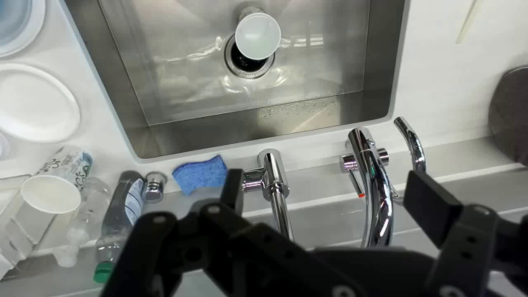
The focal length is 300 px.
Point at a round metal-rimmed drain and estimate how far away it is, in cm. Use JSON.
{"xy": [248, 68], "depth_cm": 72.5}
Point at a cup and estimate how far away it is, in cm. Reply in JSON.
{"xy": [50, 190], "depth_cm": 50.5}
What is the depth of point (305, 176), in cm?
70.2
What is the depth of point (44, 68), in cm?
49.6
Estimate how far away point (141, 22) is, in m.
0.630
